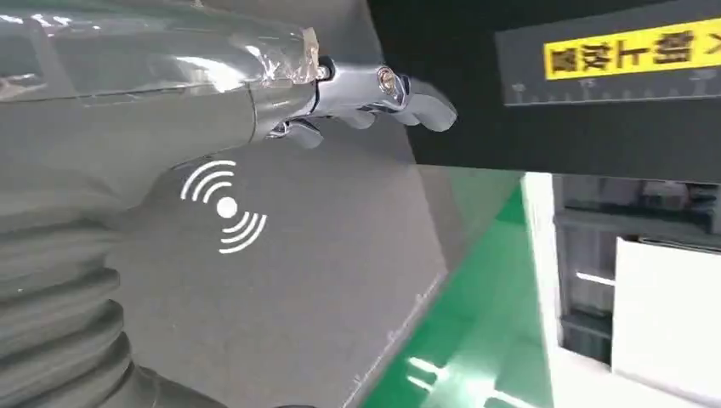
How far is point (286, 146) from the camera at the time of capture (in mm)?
218
